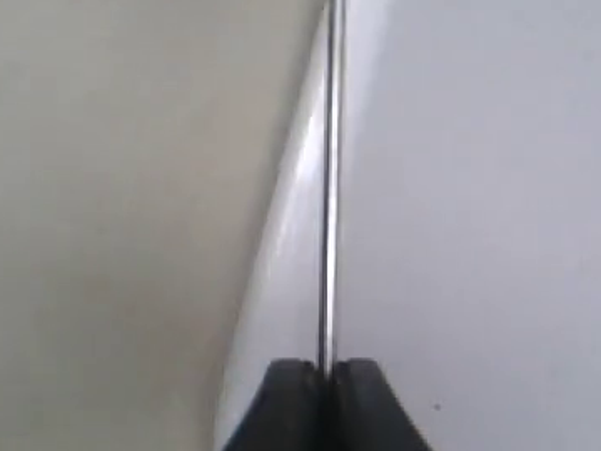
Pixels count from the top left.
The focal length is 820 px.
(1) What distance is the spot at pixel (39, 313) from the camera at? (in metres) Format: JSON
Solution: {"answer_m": 0.344}
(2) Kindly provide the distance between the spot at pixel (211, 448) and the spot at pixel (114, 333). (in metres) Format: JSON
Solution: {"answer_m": 0.069}
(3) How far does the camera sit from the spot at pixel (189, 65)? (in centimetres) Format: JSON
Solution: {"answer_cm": 30.8}
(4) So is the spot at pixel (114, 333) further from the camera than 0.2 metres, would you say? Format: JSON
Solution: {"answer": true}
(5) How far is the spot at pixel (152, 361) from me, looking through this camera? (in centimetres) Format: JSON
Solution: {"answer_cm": 28.5}
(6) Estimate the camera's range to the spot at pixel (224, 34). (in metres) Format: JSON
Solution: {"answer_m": 0.296}
